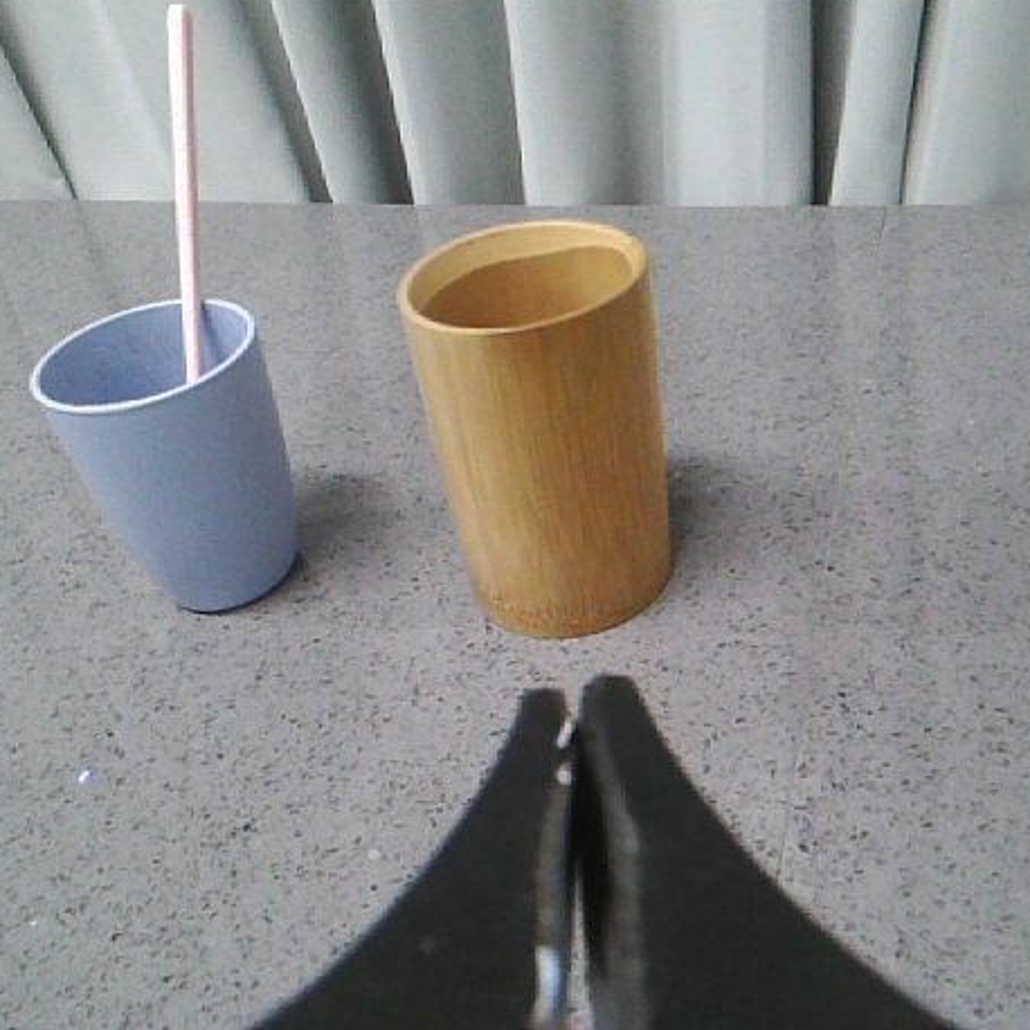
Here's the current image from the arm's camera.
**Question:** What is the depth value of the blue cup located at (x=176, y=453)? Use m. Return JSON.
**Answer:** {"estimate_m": 0.379}

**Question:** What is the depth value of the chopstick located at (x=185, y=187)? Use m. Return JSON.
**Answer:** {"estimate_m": 0.406}

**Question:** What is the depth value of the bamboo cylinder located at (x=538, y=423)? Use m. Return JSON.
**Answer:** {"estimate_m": 0.343}

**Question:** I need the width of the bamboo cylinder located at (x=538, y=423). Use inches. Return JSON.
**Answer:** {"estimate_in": 3.0}

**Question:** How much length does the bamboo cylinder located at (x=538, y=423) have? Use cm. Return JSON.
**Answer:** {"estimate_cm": 14.8}

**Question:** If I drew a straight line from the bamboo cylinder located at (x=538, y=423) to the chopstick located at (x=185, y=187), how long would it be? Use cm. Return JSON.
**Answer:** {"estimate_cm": 17.0}

